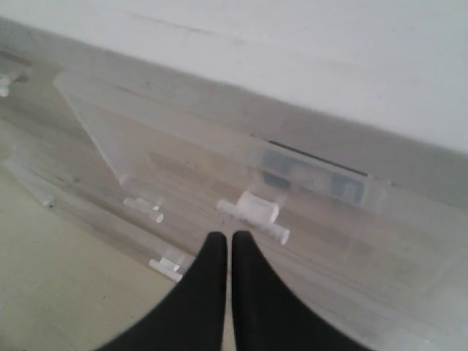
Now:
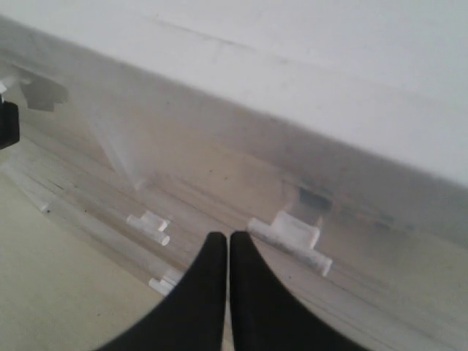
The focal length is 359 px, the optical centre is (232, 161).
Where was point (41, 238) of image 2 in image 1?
[46, 231]
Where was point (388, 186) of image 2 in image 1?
[320, 133]
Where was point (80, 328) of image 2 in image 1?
[88, 310]
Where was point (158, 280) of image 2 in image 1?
[158, 260]
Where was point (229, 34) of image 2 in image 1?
[196, 22]
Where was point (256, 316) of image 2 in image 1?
on the gripper
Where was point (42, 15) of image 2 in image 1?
[38, 16]
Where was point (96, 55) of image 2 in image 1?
[86, 46]
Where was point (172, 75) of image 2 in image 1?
[149, 58]
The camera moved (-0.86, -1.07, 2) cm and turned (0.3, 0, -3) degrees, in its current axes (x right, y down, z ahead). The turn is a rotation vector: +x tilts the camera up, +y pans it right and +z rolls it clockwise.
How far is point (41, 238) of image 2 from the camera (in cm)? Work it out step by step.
Same point in image 1: (46, 231)
Lens distortion: small
Without the rotation = (46, 231) rotated by (-0.3, 0, 3) degrees = (42, 223)
Disparity in y = 223 − 238 = -15 px
Pixels from centre = 223 − 161 = 62 px
Depth = (focal length × move down − pixels from centre × move ahead) / disparity = (359 × (-1.07) − 62 × 2) / (-15) = (-384.13 − 124) / (-15) = -508.13 / (-15) = 33.9 cm
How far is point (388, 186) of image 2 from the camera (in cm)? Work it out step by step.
Same point in image 1: (320, 133)
Lens distortion: small
Without the rotation = (320, 133) rotated by (-0.3, 0, 3) degrees = (321, 140)
Disparity in x = 321 − 388 = -67 px
Pixels from centre = 321 − 232 = 89 px
Depth = (focal length × move right − pixels from centre × move ahead) / disparity = (359 × (-0.86) − 89 × 2) / (-67) = (-308.74 − 178) / (-67) = -486.74 / (-67) = 7.3 cm
